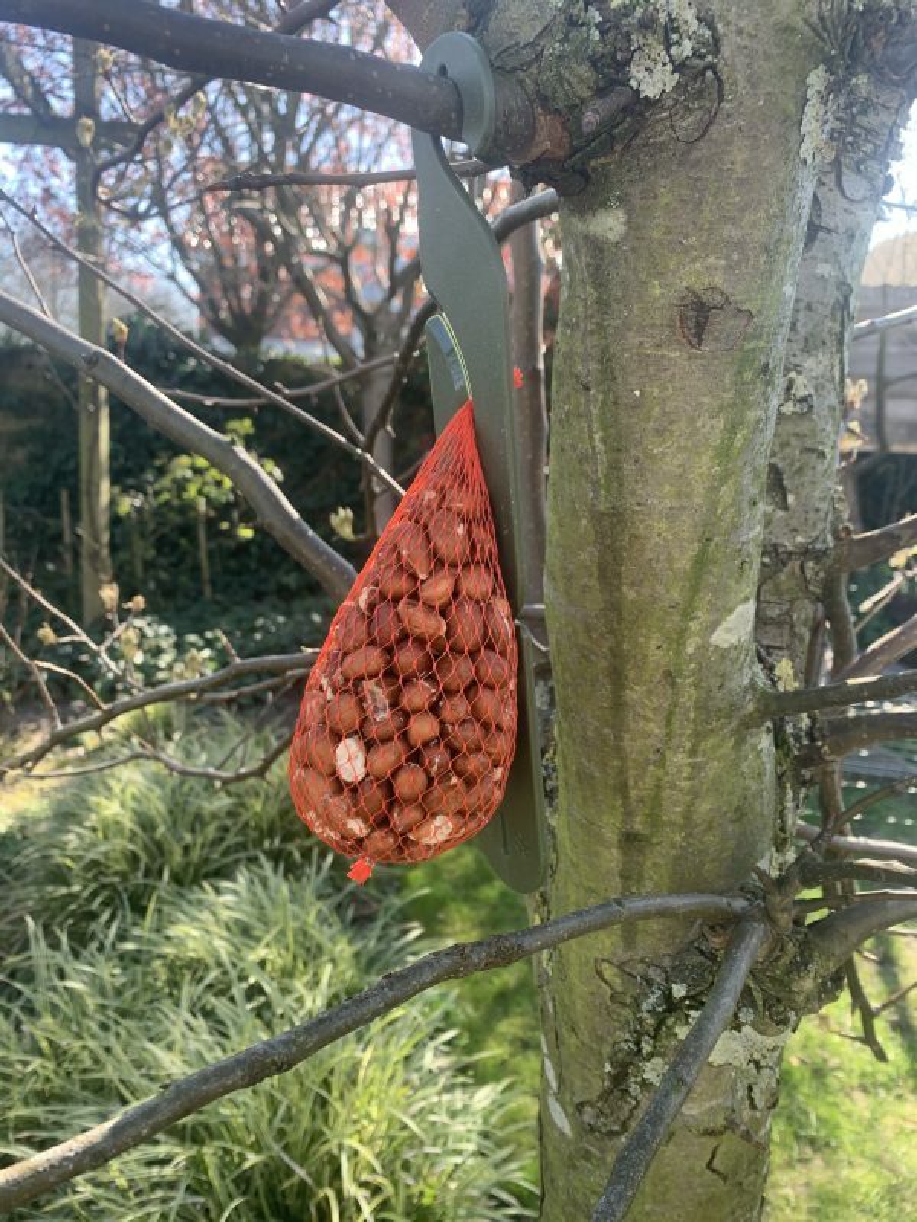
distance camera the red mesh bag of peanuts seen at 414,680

Roughly 45.3 centimeters from the viewpoint.

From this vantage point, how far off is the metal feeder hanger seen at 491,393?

Roughly 43.2 centimeters from the viewpoint.

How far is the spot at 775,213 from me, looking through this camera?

Around 41.7 centimeters.

